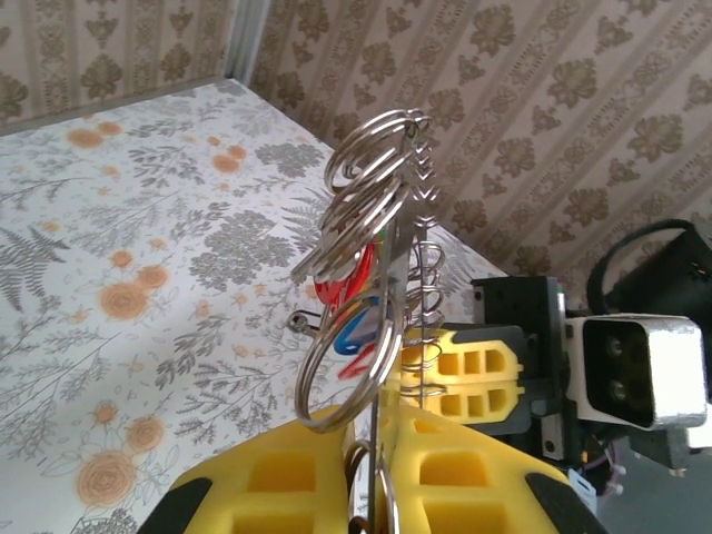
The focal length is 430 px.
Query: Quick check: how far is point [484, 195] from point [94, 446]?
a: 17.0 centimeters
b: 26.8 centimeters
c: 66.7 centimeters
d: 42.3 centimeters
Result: c
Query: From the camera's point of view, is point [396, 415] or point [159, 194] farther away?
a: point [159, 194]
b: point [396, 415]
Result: a
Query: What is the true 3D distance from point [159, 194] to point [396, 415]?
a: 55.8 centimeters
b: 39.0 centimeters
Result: a
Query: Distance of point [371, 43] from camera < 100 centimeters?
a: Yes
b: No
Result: a
